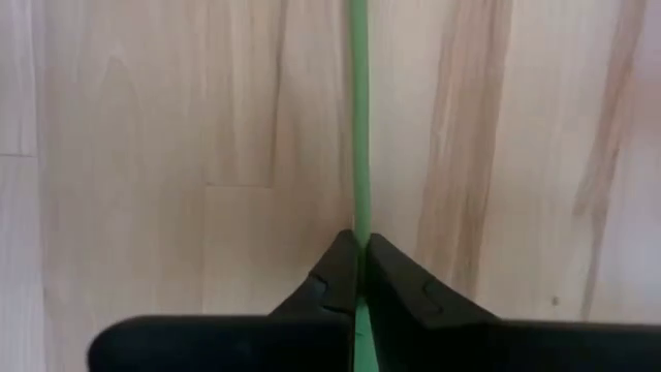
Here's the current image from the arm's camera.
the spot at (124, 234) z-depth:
3.8 inches
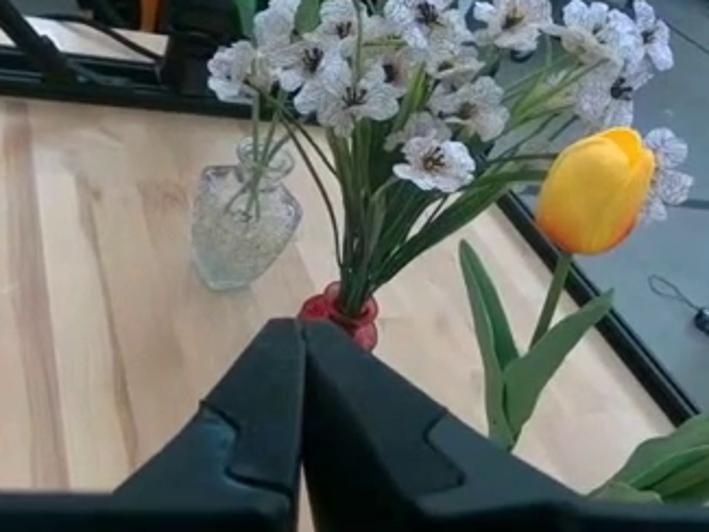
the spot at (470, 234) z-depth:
31.5 inches
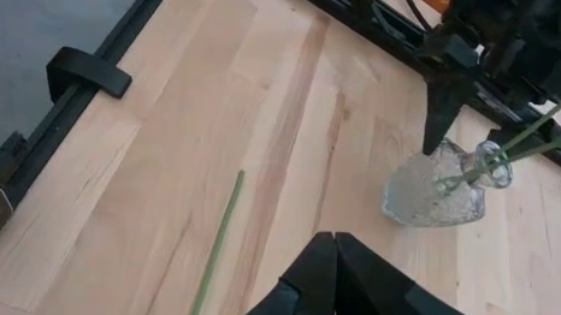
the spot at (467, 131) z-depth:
22.4 inches
